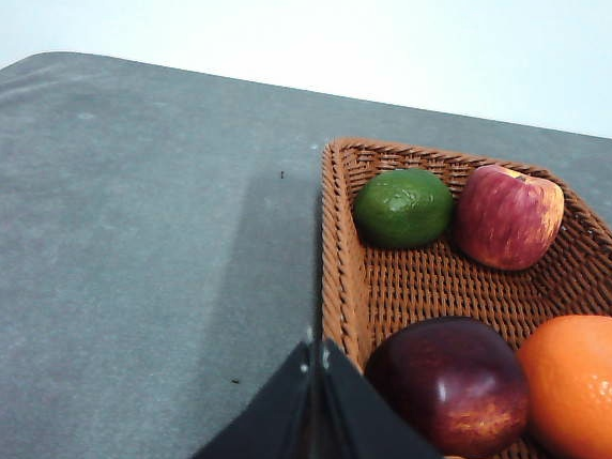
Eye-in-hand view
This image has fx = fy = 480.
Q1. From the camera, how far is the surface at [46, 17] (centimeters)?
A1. Looks like 67.4 centimeters.

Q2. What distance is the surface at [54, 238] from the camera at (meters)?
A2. Its depth is about 0.338 meters.

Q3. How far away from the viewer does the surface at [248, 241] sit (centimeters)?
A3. Looks like 36.8 centimeters.

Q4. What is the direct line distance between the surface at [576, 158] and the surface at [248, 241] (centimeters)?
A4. 49.8 centimeters

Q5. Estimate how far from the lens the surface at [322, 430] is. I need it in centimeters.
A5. Roughly 11.2 centimeters from the viewpoint.

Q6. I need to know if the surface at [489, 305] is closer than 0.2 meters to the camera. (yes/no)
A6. no

